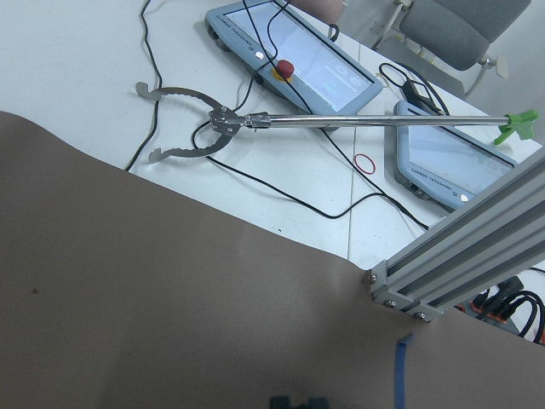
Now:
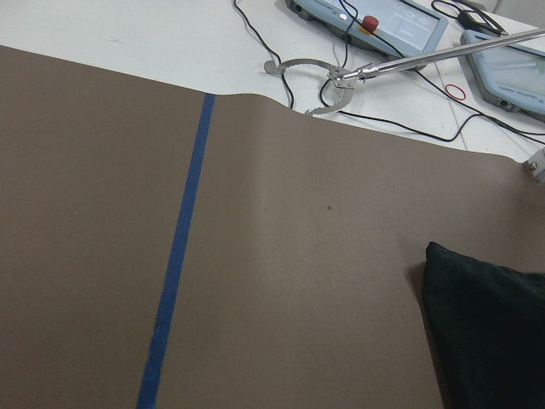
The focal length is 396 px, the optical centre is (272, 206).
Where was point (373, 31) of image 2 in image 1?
[286, 79]
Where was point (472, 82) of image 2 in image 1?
[390, 156]
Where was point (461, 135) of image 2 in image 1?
[350, 213]
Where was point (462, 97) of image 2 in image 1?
[370, 171]
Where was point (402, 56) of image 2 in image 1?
[310, 112]
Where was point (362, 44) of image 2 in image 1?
[273, 89]
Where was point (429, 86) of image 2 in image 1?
[335, 151]
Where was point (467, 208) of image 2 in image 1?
[256, 320]
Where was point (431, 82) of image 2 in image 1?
[338, 147]
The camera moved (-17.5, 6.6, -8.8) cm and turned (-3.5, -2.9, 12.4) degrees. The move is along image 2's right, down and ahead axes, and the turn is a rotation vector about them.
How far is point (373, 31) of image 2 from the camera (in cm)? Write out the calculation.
Same point in image 1: (286, 79)
Lens distortion: small
Corrected for the turn = (286, 79) rotated by (3.5, 2.9, -12.4) degrees = (276, 50)
Shift in x = 276 - 373 = -97 px
Pixels from centre = 276 - 272 = 4 px
Depth = (focal length · move right - pixels from centre · move ahead) / shift = (396 · (-17.5) - 4 · (-8.8)) / (-97) = (-6930 - (-35.2)) / (-97) = -6894.8 / (-97) = 71.1 cm
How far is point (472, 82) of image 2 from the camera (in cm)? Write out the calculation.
Same point in image 1: (390, 156)
Lens distortion: small
Corrected for the turn = (390, 156) rotated by (3.5, 2.9, -12.4) degrees = (397, 103)
Shift in x = 397 - 472 = -75 px
Pixels from centre = 397 - 272 = 125 px
Depth = (focal length · move right - pixels from centre · move ahead) / shift = (396 · (-17.5) - 125 · (-8.8)) / (-75) = (-6930 - (-1100)) / (-75) = -5830 / (-75) = 77.7 cm
